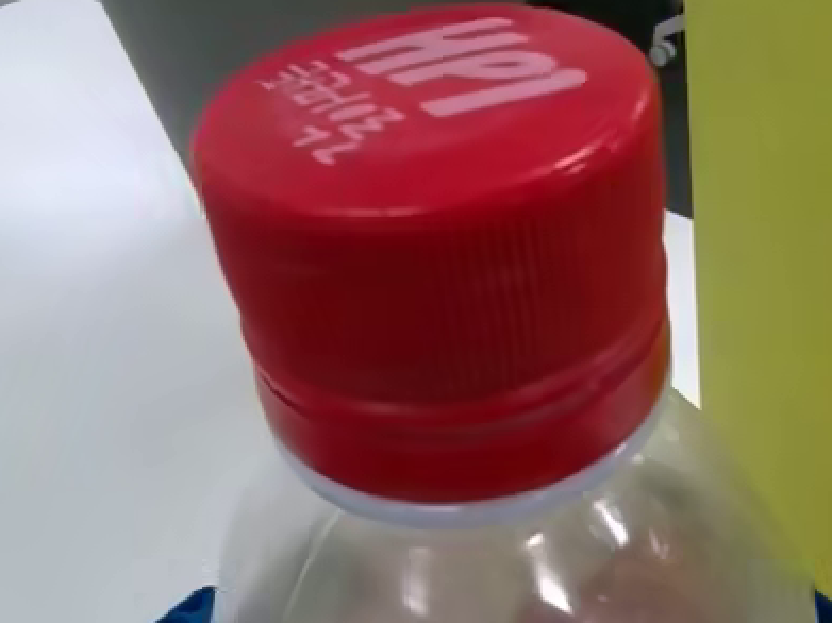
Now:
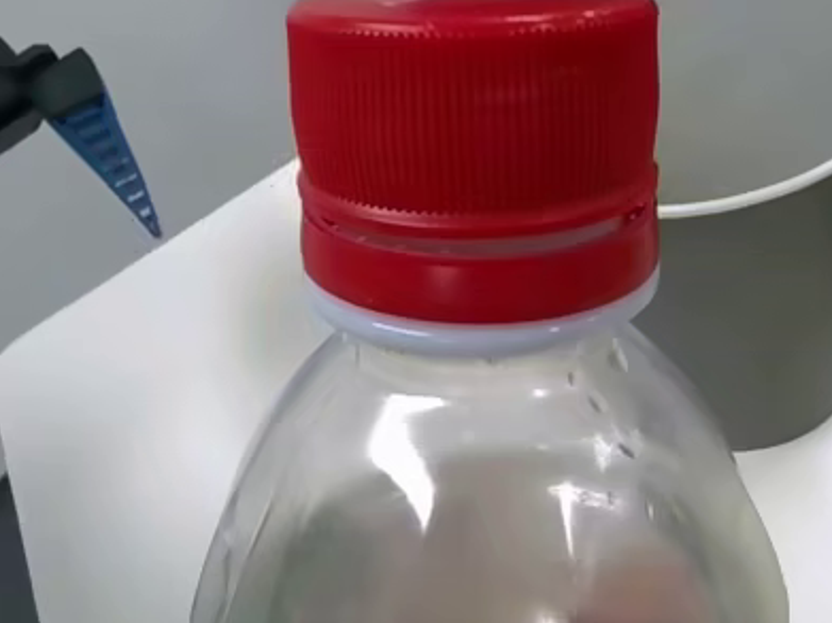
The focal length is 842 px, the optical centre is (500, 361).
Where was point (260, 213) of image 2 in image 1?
out of view
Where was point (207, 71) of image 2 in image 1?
out of view
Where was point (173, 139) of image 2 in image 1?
out of view
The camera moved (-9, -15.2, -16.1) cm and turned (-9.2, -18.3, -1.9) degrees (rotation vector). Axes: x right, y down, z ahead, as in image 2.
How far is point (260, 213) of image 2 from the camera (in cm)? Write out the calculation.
Match in image 1: out of view, so can't triangulate
Depth by eye ≈ 90.3 cm
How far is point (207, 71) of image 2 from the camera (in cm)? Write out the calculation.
Match in image 1: out of view, so can't triangulate
Depth by eye ≈ 164.2 cm
